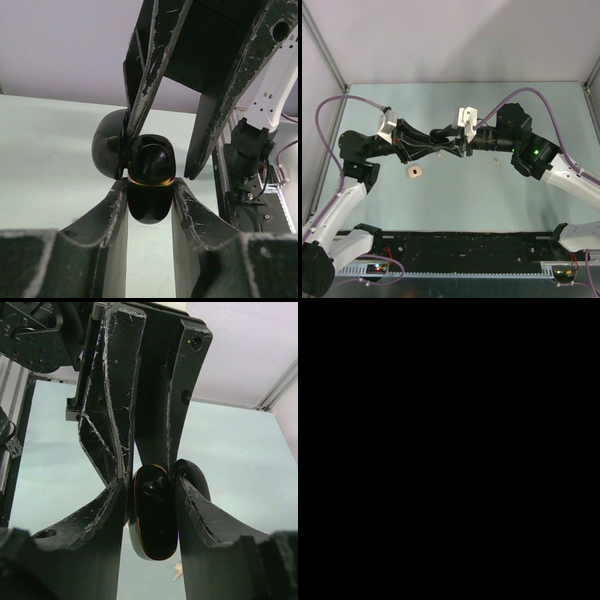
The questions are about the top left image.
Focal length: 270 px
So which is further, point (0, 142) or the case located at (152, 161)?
Point (0, 142)
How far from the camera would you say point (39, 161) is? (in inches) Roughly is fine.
25 in
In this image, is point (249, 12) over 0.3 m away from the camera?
Nope
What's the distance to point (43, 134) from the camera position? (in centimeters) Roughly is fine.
72 cm
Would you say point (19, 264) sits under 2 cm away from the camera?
Nope
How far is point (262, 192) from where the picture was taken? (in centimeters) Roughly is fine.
58 cm
